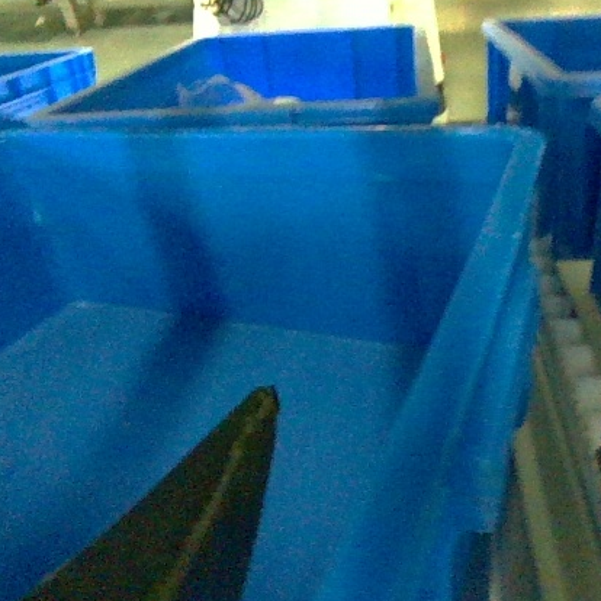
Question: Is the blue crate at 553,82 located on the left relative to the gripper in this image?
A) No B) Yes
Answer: A)

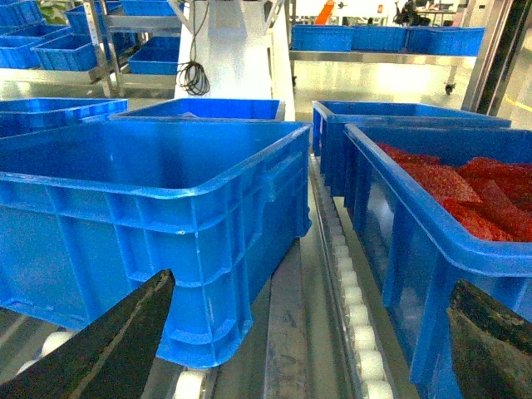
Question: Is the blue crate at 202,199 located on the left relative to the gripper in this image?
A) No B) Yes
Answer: B)

